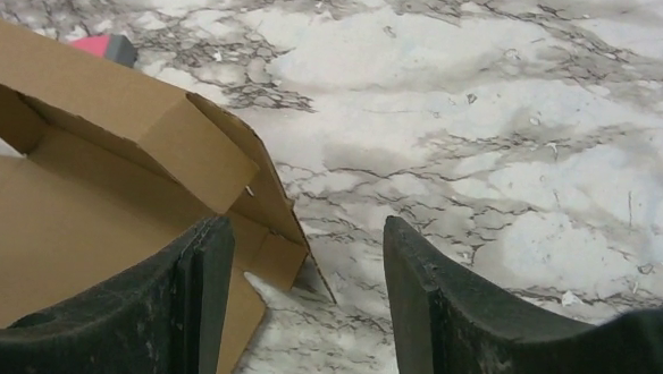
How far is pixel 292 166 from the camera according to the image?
0.32 meters

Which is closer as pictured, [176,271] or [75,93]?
[176,271]

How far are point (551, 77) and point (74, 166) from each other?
326 millimetres

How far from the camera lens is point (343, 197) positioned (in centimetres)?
30.2

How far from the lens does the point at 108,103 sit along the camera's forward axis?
0.18 metres

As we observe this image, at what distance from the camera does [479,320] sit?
72 millimetres

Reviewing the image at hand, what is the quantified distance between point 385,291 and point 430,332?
0.20 m

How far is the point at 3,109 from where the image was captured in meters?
0.31

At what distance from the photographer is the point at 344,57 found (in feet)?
1.13

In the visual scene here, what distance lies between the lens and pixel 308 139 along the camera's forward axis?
1.055ft

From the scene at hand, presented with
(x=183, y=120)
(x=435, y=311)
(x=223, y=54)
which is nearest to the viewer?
(x=435, y=311)

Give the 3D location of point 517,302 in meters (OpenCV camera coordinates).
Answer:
(0.032, 0.020, 0.085)

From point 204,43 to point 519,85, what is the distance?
22.8cm

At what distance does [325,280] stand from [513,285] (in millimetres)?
102

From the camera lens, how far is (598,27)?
32.7cm

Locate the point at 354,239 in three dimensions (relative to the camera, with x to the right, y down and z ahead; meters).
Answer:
(0.013, 0.031, 0.290)

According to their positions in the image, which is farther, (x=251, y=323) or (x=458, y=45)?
(x=458, y=45)

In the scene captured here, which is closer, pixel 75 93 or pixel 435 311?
pixel 435 311

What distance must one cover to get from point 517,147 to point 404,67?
9.2cm

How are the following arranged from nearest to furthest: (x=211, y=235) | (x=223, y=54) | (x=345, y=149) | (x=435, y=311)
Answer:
(x=435, y=311), (x=211, y=235), (x=345, y=149), (x=223, y=54)

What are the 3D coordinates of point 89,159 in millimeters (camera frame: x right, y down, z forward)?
(-169, -19, 338)

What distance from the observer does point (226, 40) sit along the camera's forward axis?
367mm

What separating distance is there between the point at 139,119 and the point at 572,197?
0.23m
